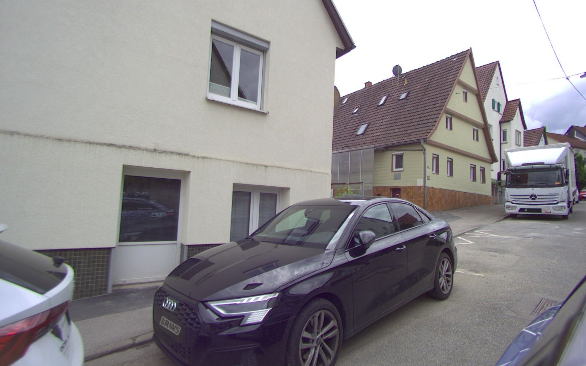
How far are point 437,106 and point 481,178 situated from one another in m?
6.89

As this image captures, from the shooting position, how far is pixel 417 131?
1827 centimetres

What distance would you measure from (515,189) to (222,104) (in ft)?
49.7

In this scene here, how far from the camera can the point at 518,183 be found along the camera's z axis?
14.5 meters

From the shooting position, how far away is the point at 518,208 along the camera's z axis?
14373 mm

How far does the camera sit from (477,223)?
481 inches

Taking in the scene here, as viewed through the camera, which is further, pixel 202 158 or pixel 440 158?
pixel 440 158

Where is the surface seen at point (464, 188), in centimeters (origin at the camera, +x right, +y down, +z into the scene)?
(1166, 56, 2012)

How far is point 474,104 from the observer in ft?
68.9

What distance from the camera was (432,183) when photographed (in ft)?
58.4

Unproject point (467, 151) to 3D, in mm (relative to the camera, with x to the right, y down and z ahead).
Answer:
(12037, -1850, 20464)

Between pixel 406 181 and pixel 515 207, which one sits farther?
pixel 406 181

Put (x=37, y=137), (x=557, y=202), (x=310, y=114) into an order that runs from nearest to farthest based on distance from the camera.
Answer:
(x=37, y=137) → (x=310, y=114) → (x=557, y=202)

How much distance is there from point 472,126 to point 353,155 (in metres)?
8.74

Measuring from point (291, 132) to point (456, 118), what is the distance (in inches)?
691

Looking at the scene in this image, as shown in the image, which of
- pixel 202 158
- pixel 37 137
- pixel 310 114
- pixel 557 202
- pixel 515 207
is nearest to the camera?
pixel 37 137

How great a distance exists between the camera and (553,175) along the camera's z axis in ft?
47.7

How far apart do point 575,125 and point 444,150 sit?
3970cm

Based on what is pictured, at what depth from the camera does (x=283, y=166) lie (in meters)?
6.09

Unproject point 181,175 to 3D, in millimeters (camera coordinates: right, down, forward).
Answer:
(-1865, -68, 5258)

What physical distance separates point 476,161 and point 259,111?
68.2ft

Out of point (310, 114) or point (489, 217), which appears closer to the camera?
point (310, 114)

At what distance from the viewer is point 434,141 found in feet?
58.9
